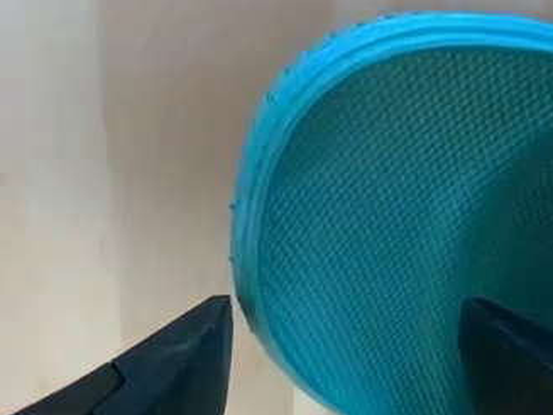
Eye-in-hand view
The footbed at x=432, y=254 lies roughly 2 cm from the fingertips.
